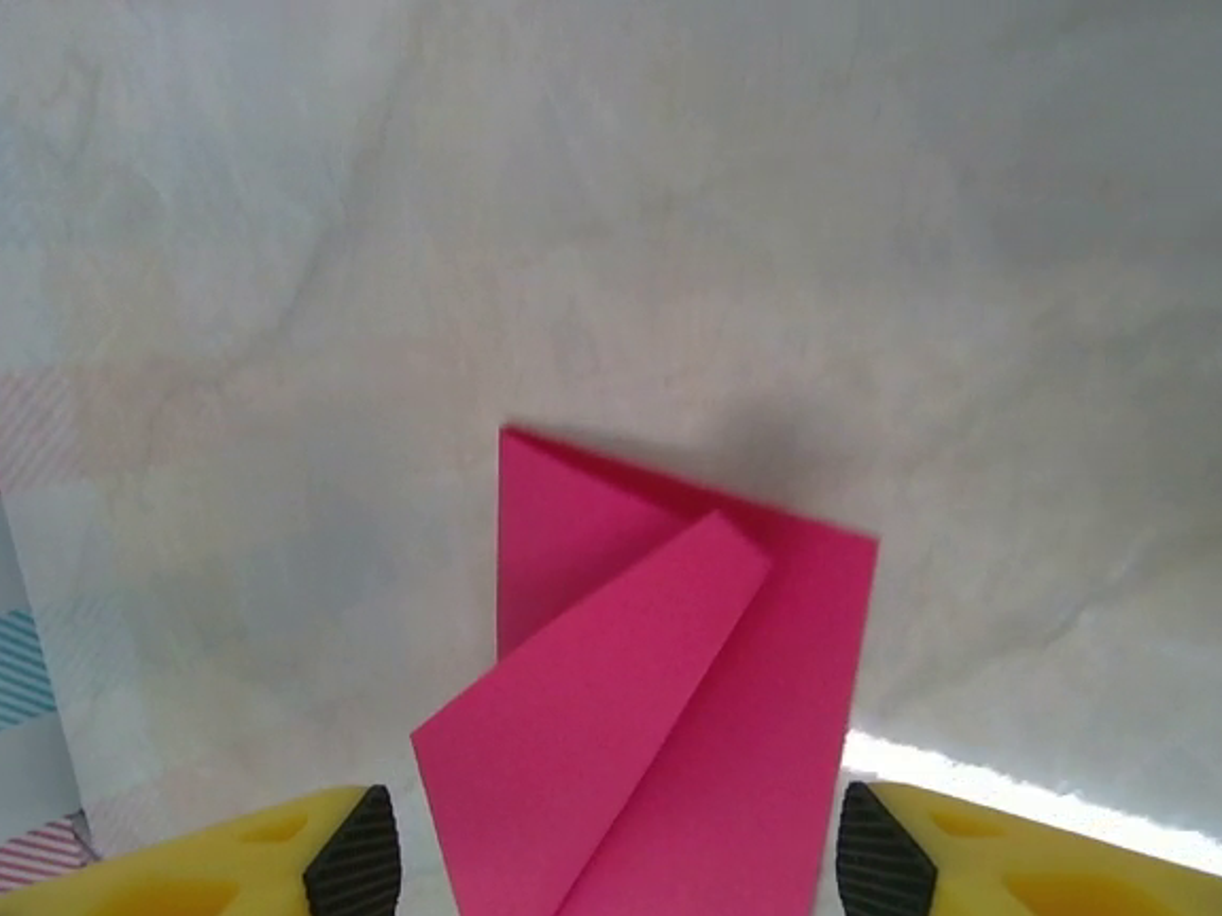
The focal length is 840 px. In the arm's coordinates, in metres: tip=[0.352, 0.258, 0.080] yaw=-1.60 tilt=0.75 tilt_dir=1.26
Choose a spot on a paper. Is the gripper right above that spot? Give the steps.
Paper: at (720, 630)
Where the gripper would land: (883, 634)
Offset right in the picture ≈ -0.026 m
Offset up in the picture ≈ -0.003 m
Picture right, in the arm's axes = (cos(yaw), sin(yaw)) = (cos(-1.60), sin(-1.60)) = (-0.029, -1.000)
Picture up, in the arm's axes = (-sin(yaw), cos(yaw)) = (1.000, -0.029)
Move = offset right × picture right + offset up × picture up = -0.026 × (-0.029, -1.000) + (-0.003) × (1.000, -0.029) = (-0.002, 0.026) m
New position = tip + move = (0.352, 0.258) + (-0.002, 0.026) = (0.350, 0.284) m
Distance to move = √((-0.002)² + 0.026²) = 0.026 m
Lined up (within 0.02 m)? 0.026 ≥ 0.02, so no
